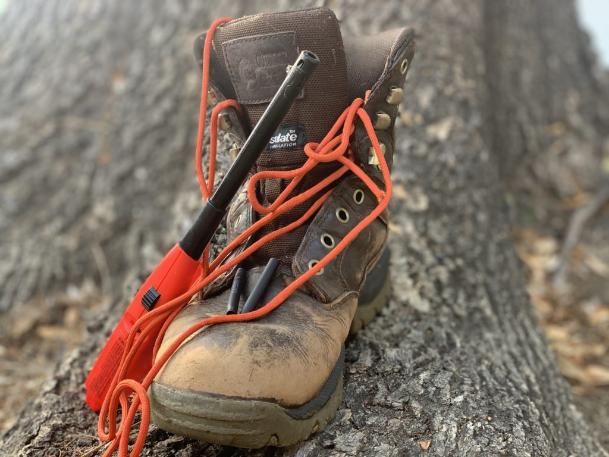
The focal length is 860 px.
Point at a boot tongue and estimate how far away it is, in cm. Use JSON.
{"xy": [259, 83], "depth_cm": 55.0}
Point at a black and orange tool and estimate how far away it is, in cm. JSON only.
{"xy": [192, 243], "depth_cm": 54.6}
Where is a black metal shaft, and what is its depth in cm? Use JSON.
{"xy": [247, 156], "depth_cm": 53.2}
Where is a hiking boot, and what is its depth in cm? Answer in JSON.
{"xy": [340, 295], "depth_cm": 55.4}
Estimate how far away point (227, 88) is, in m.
0.575
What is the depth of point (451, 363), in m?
0.586
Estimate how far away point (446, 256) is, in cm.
72.0
